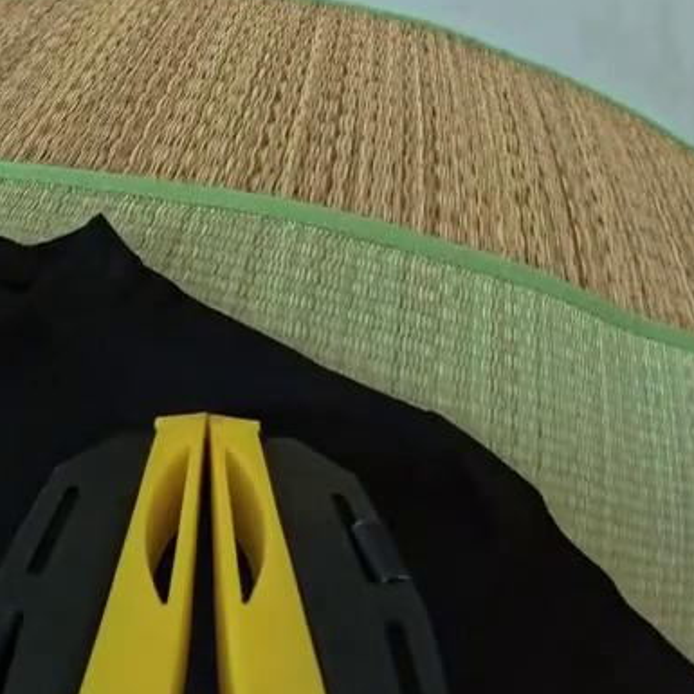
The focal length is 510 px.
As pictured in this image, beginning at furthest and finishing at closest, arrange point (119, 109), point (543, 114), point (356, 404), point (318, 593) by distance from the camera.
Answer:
1. point (543, 114)
2. point (119, 109)
3. point (356, 404)
4. point (318, 593)

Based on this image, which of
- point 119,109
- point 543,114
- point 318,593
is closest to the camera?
point 318,593

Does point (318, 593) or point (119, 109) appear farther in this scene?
point (119, 109)

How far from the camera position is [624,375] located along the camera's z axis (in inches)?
9.63

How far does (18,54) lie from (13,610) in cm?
37.7

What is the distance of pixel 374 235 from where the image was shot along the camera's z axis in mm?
245

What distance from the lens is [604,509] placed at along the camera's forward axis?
0.684 ft

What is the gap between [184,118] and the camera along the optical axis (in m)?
0.265

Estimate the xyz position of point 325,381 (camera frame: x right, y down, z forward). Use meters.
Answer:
(-0.008, 0.013, 0.199)

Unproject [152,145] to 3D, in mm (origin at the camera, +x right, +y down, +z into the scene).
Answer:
(-97, -111, 250)

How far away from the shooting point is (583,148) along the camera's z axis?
33.2 cm

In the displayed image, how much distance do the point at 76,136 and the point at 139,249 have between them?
98mm

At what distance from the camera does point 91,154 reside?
241mm

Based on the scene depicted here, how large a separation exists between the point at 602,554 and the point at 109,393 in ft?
0.709

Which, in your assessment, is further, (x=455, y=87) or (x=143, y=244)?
(x=455, y=87)

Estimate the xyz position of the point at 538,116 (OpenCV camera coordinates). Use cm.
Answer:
(13.8, -15.9, 33.7)

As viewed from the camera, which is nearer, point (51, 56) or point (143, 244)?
point (143, 244)

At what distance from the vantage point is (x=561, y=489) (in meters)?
0.207

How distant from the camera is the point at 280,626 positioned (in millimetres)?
67

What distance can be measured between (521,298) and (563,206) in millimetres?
87

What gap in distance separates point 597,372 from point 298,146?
0.187 metres

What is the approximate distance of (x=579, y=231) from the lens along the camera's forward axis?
28.6cm

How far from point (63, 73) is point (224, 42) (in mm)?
107
